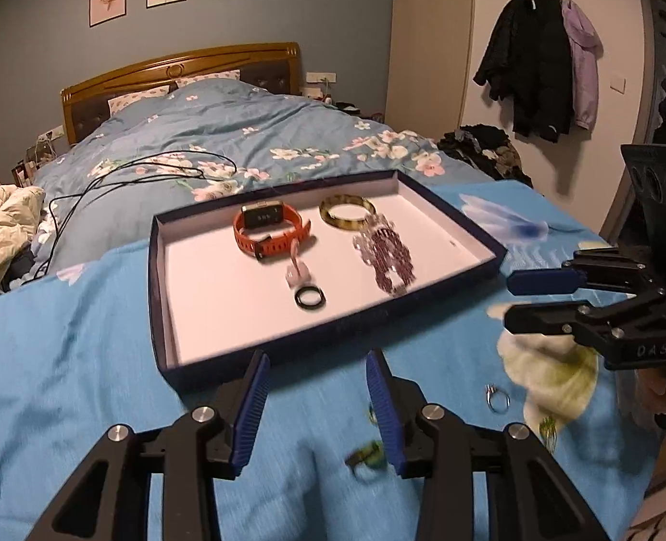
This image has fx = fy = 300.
* **the floral duvet at (x=229, y=129) depth value (meters):** 1.01
* **shallower of the surface at (x=416, y=517) and the surface at (x=161, y=260):** surface at (x=416, y=517)
* **range offset the surface at (x=345, y=72) behind the orange watch at (x=268, y=237) (meters):** 1.86
